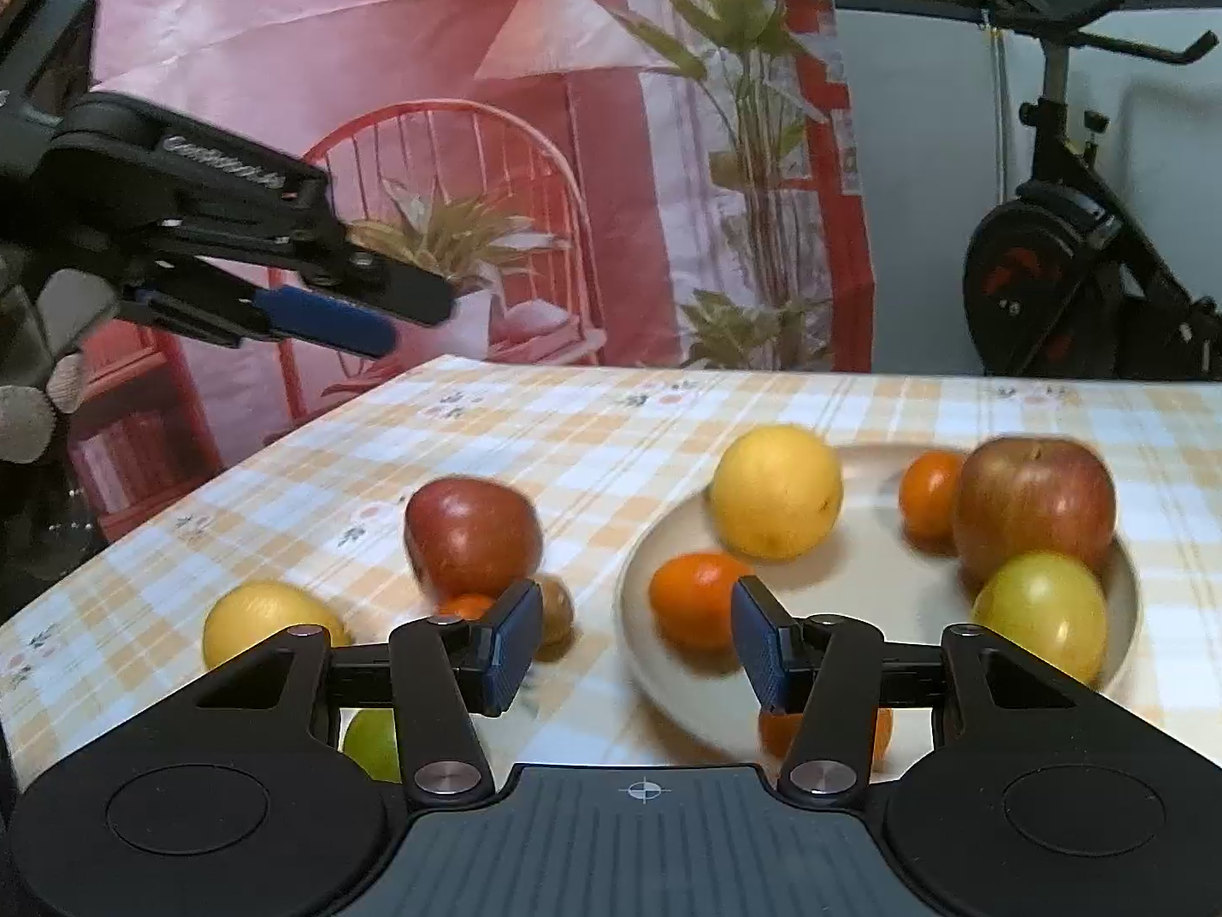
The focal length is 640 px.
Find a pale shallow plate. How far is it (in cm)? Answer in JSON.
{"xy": [872, 493], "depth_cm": 28.7}
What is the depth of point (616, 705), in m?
0.212
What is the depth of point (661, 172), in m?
0.813
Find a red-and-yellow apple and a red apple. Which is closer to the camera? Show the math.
Red-and-yellow apple: pixel (1036, 506), depth ≈ 18.0 cm
Red apple: pixel (472, 538), depth ≈ 24.1 cm
Comparison: 18.0 < 24.1
Closer: red-and-yellow apple
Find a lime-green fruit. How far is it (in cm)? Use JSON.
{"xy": [374, 743], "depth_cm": 14.9}
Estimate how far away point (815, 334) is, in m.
1.000
